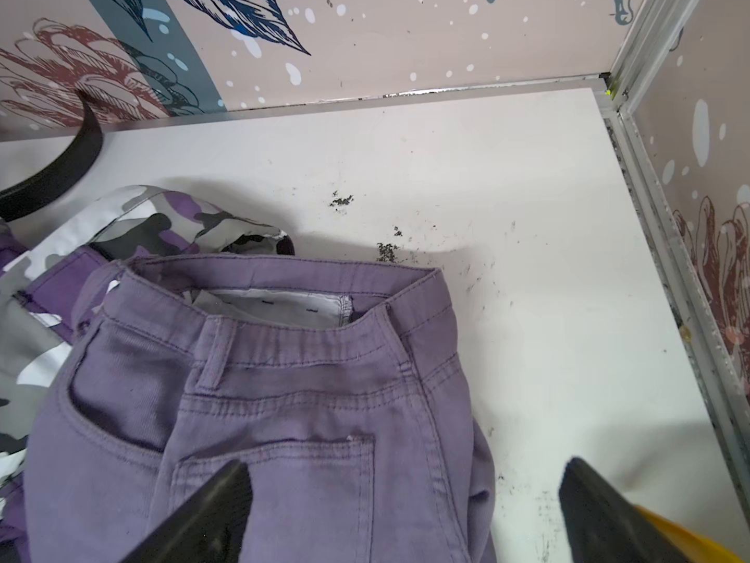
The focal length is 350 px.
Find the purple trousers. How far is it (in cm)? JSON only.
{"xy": [287, 401], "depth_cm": 25.9}
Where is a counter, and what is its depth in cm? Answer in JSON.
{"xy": [531, 238], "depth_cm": 38.8}
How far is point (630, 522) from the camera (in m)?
0.07
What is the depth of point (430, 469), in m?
0.24
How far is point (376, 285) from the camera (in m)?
0.34
